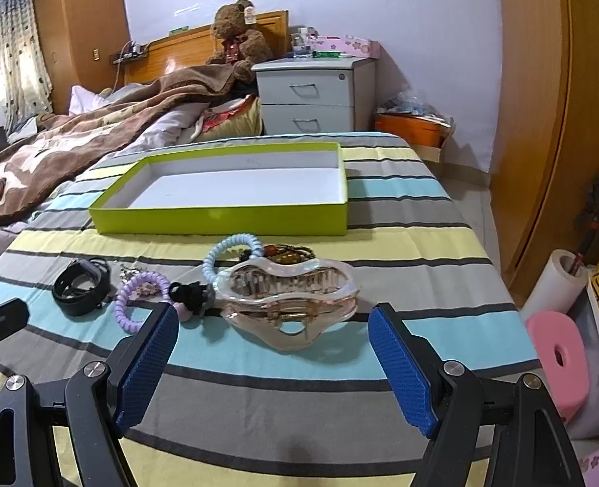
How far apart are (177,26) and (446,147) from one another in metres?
1.822

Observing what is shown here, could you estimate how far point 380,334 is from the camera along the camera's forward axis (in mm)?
106

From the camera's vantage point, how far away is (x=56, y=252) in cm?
26.8

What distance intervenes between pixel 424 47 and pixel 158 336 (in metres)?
1.496

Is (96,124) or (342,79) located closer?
(342,79)

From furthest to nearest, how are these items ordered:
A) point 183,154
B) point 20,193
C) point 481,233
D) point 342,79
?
1. point 481,233
2. point 342,79
3. point 20,193
4. point 183,154

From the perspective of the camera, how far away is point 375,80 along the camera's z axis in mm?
1244

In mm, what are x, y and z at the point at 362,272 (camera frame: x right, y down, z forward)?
(49, 23, 229)

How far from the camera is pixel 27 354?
15.9 cm

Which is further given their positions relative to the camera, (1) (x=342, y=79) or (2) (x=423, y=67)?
(2) (x=423, y=67)

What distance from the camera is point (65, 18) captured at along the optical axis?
46.39 inches

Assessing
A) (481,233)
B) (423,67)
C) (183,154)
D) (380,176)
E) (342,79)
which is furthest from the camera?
(423,67)

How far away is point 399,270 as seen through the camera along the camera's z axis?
0.228 meters

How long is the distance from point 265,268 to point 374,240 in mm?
111

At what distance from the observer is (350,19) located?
113.9 centimetres

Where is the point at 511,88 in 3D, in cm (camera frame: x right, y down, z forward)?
(82.0, -56.2, 81.5)

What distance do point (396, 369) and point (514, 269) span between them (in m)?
0.853

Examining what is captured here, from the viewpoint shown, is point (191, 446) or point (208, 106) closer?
point (191, 446)

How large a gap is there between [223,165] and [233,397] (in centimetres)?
31.0

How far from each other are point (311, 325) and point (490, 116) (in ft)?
4.791

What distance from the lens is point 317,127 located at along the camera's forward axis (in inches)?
42.64

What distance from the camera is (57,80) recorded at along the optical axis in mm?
1602

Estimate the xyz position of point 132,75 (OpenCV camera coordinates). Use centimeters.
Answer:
(-125.1, -128.4, 177.3)
